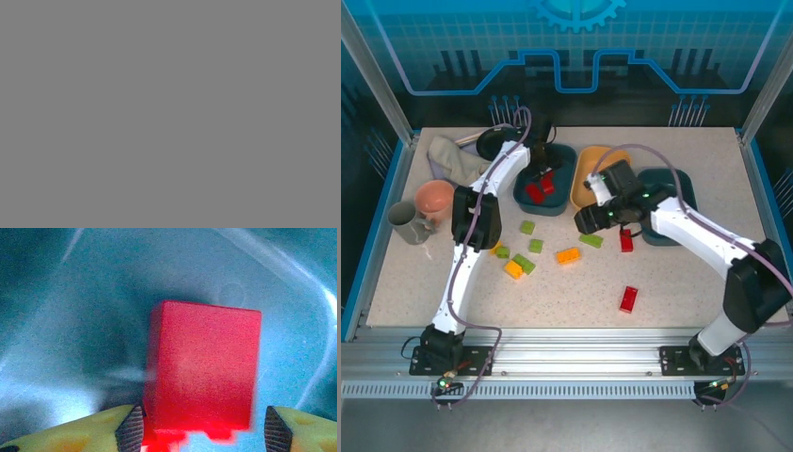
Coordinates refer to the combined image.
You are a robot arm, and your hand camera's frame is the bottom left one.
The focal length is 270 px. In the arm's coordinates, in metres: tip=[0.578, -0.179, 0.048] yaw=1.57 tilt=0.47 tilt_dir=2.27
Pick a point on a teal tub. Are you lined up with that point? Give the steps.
Teal tub: pixel (304, 238)
Spot straight below the gripper: (203, 419)
Gap right in the image ≈ 0.047 m
Gap up in the image ≈ 0.063 m
Image right, in the arm's axes = (cos(yaw), sin(yaw)) = (cos(1.57), sin(1.57)) = (0.001, 1.000)
Image up, in the arm's axes = (-sin(yaw), cos(yaw)) = (-1.000, 0.001)
Move = gap right × image right + gap up × image up = 0.047 × (0.001, 1.000) + 0.063 × (-1.000, 0.001) = (-0.063, 0.047) m
New position = tip + move = (0.578, -0.179) + (-0.063, 0.047) = (0.515, -0.132) m
Length of the move = √((-0.063)² + 0.047²) = 0.079 m
Lined up (within 0.02 m)? 0.079 ≥ 0.02, so no
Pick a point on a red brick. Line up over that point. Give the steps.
Red brick: pixel (203, 370)
Spot straight below the gripper: (203, 419)
Gap right in the image ≈ -0.001 m
Gap up in the image ≈ 0.019 m
Image right, in the arm's axes = (cos(yaw), sin(yaw)) = (cos(1.57), sin(1.57)) = (0.001, 1.000)
Image up, in the arm's axes = (-sin(yaw), cos(yaw)) = (-1.000, 0.001)
Move = gap right × image right + gap up × image up = -0.001 × (0.001, 1.000) + 0.019 × (-1.000, 0.001) = (-0.019, -0.001) m
New position = tip + move = (0.578, -0.179) + (-0.019, -0.001) = (0.559, -0.180) m
Length of the move = √((-0.019)² + (-0.001)²) = 0.019 m
Lined up to begin with (within 0.02 m)? 0.019 < 0.02, so yes
